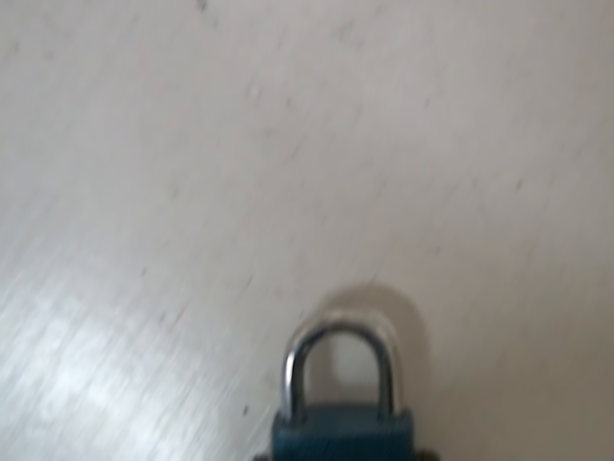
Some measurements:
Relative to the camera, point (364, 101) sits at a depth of 93 millimeters.
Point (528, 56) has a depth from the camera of 90 millimeters.
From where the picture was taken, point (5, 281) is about 101 millimeters away.
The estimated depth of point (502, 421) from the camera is 99 millimeters.
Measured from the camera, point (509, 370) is 98 millimeters away.
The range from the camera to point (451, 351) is 98 millimeters.
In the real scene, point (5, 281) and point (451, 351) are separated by 83 millimeters, point to point.
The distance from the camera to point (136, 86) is 95 millimeters.
